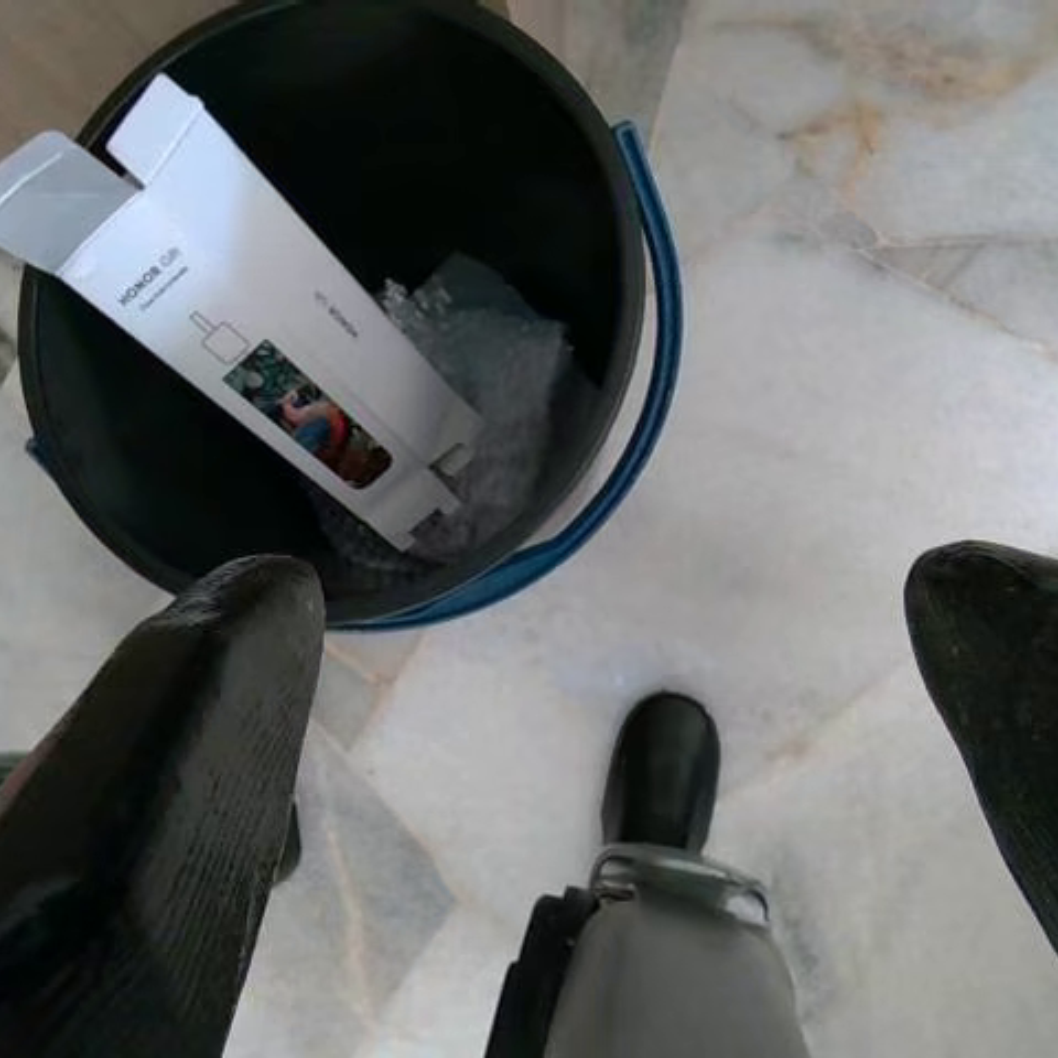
<question>Am I right that the white box at (190, 254) is wider than 160 mm?</question>
<answer>nope</answer>
<question>Estimate the camera's range to the white box at (190, 254). Report lengths in mm.</question>
<answer>Estimated at 428 mm.</answer>
